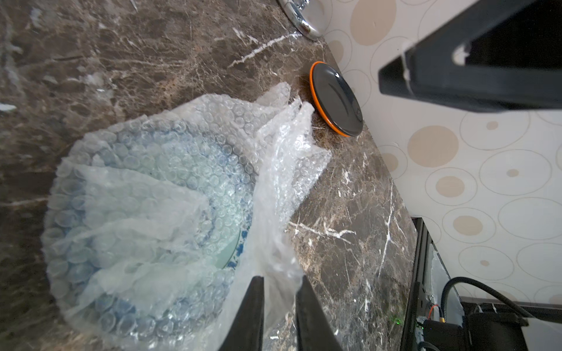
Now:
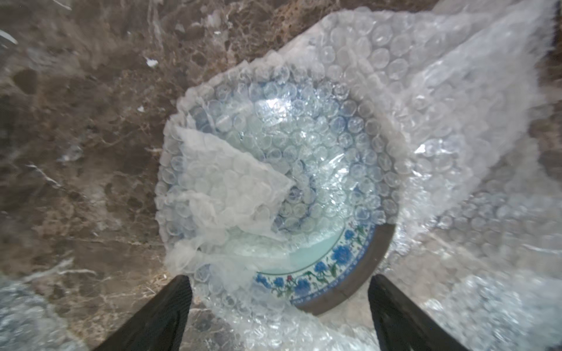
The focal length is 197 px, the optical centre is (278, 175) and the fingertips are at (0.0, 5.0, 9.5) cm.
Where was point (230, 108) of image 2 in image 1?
[135, 150]
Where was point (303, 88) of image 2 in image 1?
[196, 136]
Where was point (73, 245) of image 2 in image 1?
out of view
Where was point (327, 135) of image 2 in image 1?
[217, 167]
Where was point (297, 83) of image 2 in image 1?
[192, 133]
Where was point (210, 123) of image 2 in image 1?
[116, 162]
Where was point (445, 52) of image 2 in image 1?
[267, 121]
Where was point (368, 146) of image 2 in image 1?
[243, 171]
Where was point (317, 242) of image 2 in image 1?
[224, 247]
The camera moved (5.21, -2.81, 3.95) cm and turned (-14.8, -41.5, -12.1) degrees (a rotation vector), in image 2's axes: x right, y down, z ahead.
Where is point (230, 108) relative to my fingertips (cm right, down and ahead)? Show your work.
Match in image 1: (135, 150)
Lens distortion: small
With the camera's turn undone = (135, 150) rotated by (14.8, 41.5, 12.1) degrees = (306, 91)
Disparity in x = 306 − 230 = 76 px
Pixels from centre = 306 − 278 = 28 px
Depth = (focal length × move right − pixels from centre × move ahead) / disparity = (197 × 5.21 − 28 × 3.95) / 76 = (1026.37 − 110.6) / 76 = 915.77 / 76 = 12.0 cm
Right of the camera ≈ -3.0 cm
Down from the camera ≈ -3.9 cm
Offset = (right, down, depth) − fingertips = (-3.0, -3.9, 12.0) − (0.0, 5.0, 9.5) = (-3.0, -8.9, 2.5) cm
Is that point where the fingertips would close? no
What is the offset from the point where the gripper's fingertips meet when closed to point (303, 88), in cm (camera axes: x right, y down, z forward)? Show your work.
Match in image 1: (196, 136)
Lens distortion: small
With the camera's turn undone = (196, 136) rotated by (14.8, 41.5, 12.1) degrees = (362, 76)
Disparity in x = 362 − 303 = 59 px
Pixels from centre = 362 − 278 = 84 px
Depth = (focal length × move right − pixels from centre × move ahead) / disparity = (197 × 5.21 − 84 × 3.95) / 59 = (1026.37 − 331.8) / 59 = 694.57 / 59 = 11.8 cm
Right of the camera ≈ 1.5 cm
Down from the camera ≈ -4.9 cm
Offset = (right, down, depth) − fingertips = (1.5, -4.9, 11.8) − (0.0, 5.0, 9.5) = (1.5, -9.9, 2.3) cm
Is that point where the fingertips would close? no
